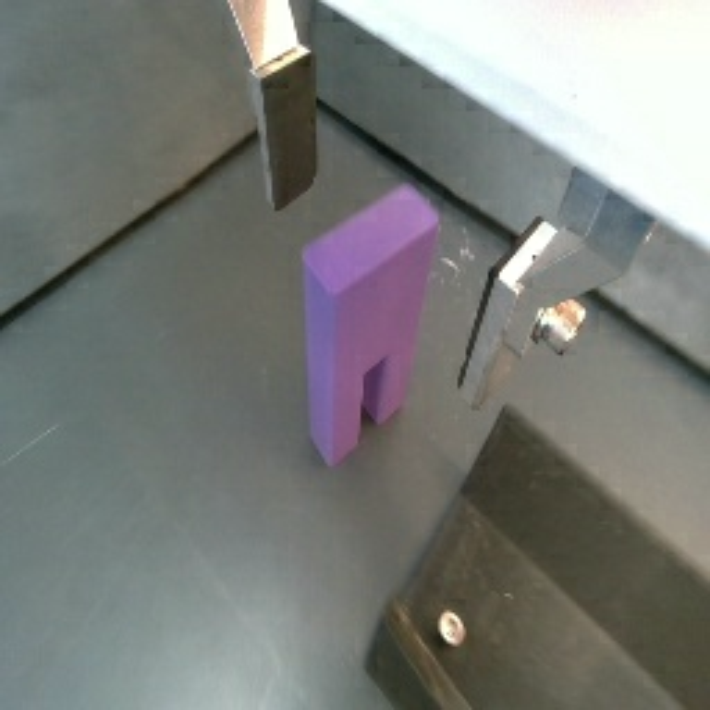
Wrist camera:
Looking at this photo, what's the depth of the surface at (x=151, y=378)?
1: 14.2 cm
2: 24.9 cm
Answer: 2
Looking at this photo, what's the depth of the surface at (x=62, y=98)?
1: 39.8 cm
2: 26.9 cm
Answer: 2
Looking at this photo, what's the depth of the surface at (x=140, y=389)?
1: 44.8 cm
2: 24.5 cm
3: 13.4 cm
Answer: 2
